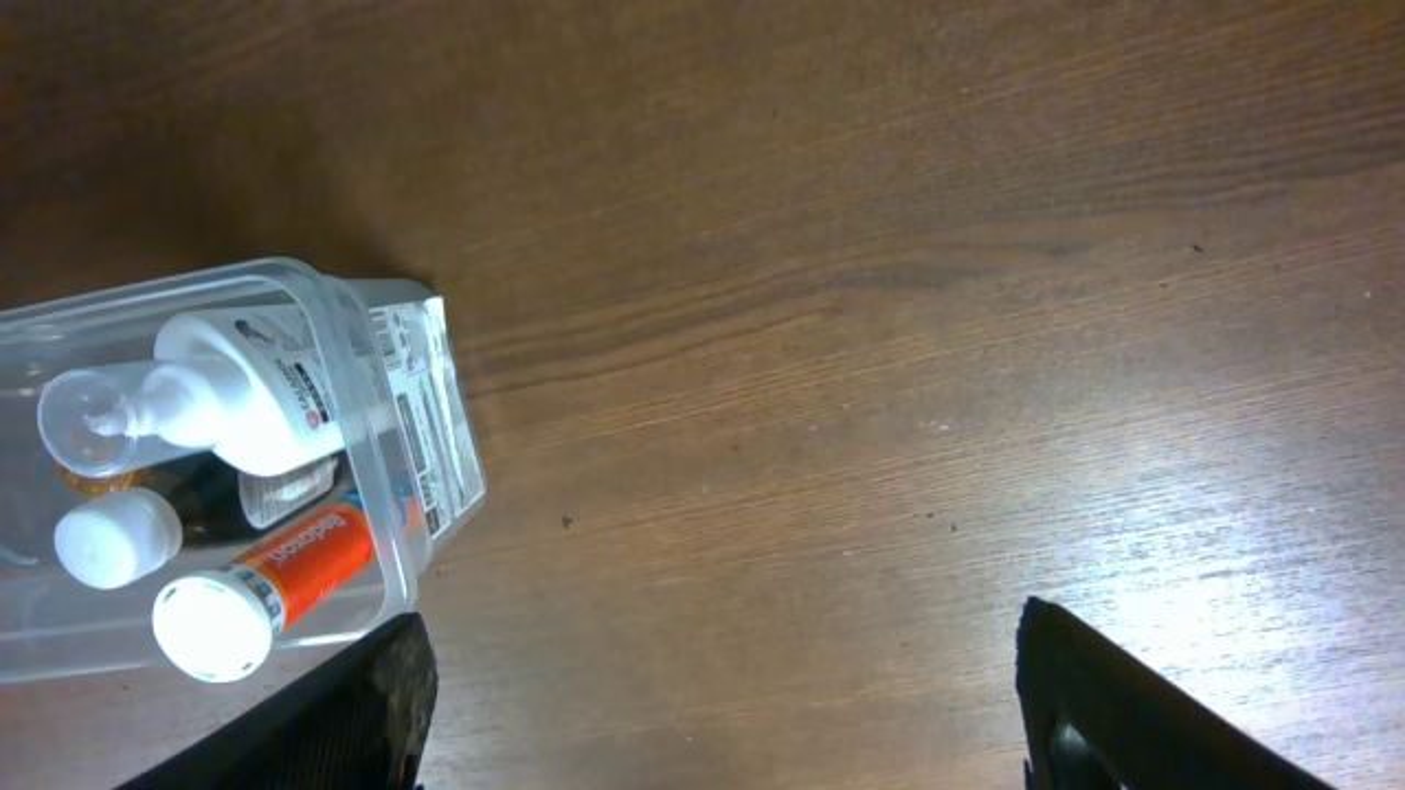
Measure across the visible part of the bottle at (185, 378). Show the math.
Real span ≈ 4.7 cm
Edge pixels: (181, 314), (191, 454)
Apparent span = √((191 − 181)² + (454 − 314)²) = 140 px
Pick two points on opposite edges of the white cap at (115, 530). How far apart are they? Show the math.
Real span ≈ 2.9 cm
Edge pixels: (101, 498), (136, 578)
Apparent span = √((136 − 101)² + (578 − 498)²) = 87 px
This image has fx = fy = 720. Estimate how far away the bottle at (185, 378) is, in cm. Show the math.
Distance from the camera = focal length × real span / apparent span = 720 × 4.7 / 140 = 24.2 cm
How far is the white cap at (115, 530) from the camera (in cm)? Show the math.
Distance from the camera = focal length × real span / apparent span = 720 × 2.9 / 87 = 24.0 cm
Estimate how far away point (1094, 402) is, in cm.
29.6
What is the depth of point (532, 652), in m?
0.352
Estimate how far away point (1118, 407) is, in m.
0.295
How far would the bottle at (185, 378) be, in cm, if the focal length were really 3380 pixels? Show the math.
Distance from the camera = focal length × real span / apparent span = 3380 × 4.7 / 140 = 113.5 cm
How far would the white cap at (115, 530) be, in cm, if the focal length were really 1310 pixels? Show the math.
Distance from the camera = focal length × real span / apparent span = 1310 × 2.9 / 87 = 43.7 cm
